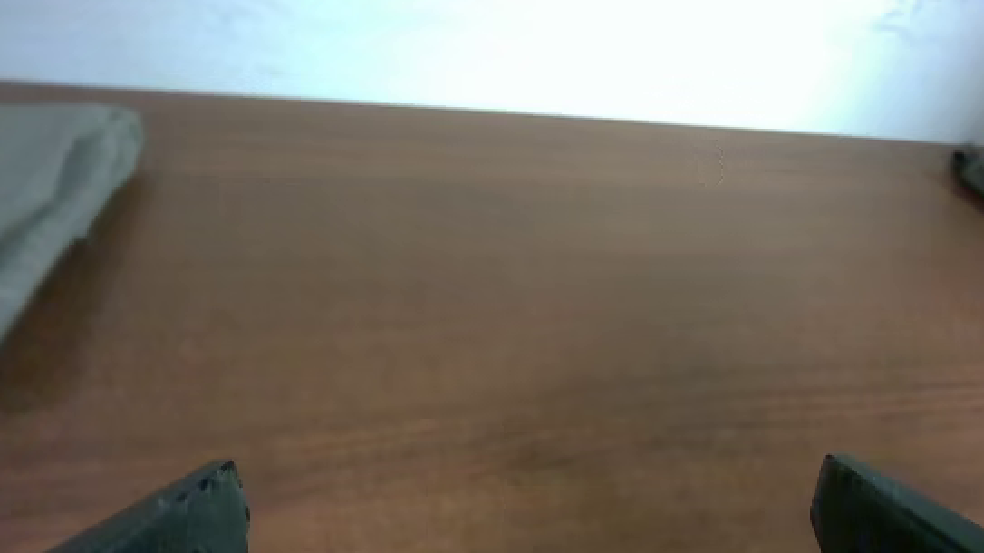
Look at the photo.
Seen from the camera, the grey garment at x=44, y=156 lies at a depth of 0.335m.
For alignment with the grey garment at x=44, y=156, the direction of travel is left.
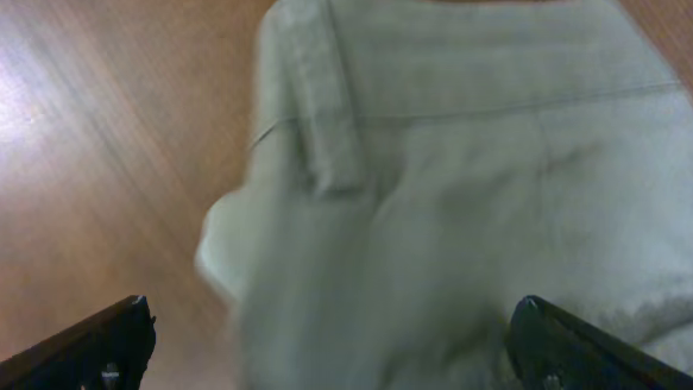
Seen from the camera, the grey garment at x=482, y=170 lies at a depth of 0.155m.
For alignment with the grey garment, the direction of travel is right.
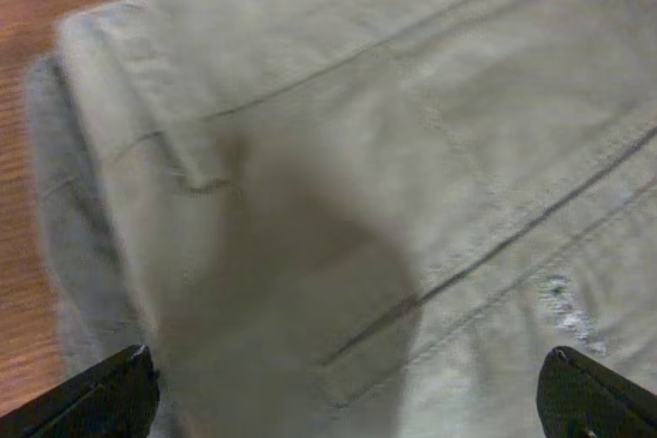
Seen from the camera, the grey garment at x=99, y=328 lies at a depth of 0.153m.
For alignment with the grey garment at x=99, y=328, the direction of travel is left.
